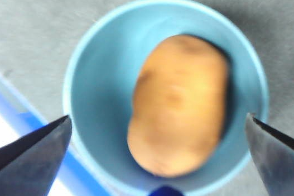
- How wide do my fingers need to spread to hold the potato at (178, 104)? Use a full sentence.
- Edge to edge, the potato at (178, 104) spans 2.3 inches.
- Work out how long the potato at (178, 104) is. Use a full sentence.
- A ruler laid along the potato at (178, 104) would read about 3.5 inches.
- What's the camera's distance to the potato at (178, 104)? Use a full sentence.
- The camera sees the potato at (178, 104) at a depth of 5.8 inches.
